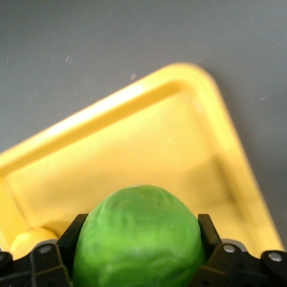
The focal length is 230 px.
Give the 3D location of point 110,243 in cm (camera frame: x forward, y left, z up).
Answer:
(11.0, 1.6, -4.7)

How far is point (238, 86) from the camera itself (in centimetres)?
22.5

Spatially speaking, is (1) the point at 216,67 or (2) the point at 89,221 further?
(1) the point at 216,67

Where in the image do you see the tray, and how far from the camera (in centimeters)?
(140, 137), 26.1 centimeters

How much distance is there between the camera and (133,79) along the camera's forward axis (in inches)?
9.95

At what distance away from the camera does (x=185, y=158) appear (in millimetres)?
251

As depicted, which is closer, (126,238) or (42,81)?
(126,238)

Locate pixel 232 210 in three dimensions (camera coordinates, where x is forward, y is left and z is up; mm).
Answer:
(247, -97, -73)

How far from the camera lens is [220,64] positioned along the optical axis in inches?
8.90

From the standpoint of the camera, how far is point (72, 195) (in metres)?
0.30

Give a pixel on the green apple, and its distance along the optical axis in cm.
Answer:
(140, 239), 10.9 cm

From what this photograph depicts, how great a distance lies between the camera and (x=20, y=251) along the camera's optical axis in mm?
277

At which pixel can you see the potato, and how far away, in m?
(26, 239), 0.290 m

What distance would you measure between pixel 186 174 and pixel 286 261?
0.16m

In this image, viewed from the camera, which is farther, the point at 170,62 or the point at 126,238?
the point at 170,62

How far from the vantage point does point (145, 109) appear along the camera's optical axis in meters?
0.25

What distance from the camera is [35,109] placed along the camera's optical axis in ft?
0.96

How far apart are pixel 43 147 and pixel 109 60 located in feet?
0.41

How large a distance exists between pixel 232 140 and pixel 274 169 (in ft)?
0.21

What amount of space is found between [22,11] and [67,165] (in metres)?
0.19
